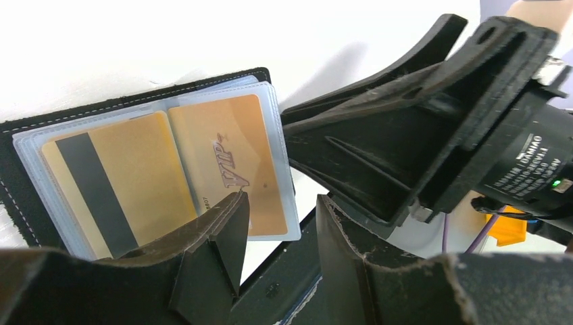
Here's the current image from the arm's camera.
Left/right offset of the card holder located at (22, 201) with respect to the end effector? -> 11.1 cm to the left
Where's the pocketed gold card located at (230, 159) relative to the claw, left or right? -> left
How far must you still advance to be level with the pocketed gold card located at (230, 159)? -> 1.9 cm
